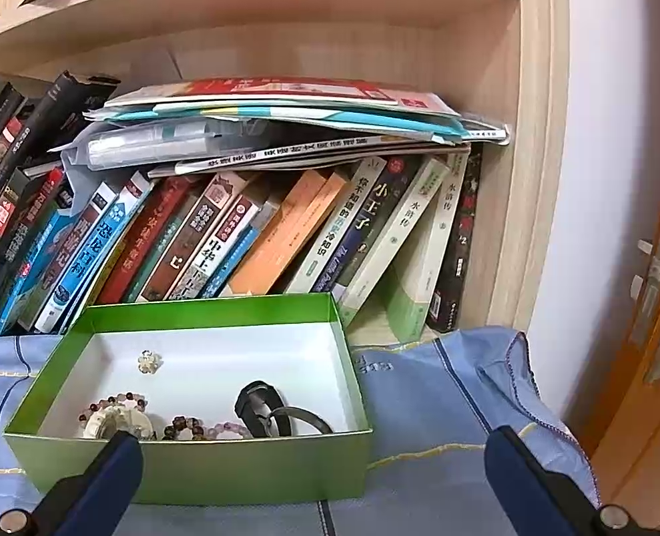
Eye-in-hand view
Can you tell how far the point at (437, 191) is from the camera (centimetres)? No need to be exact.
Approx. 40 cm
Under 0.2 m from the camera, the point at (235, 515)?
Nope
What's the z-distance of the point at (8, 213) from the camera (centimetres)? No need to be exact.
Approx. 30 cm
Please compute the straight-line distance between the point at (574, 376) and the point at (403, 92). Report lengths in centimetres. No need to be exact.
Approx. 45 cm
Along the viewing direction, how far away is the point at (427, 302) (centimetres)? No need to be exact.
Approx. 45 cm
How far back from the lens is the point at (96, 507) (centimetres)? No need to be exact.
Approx. 7 cm
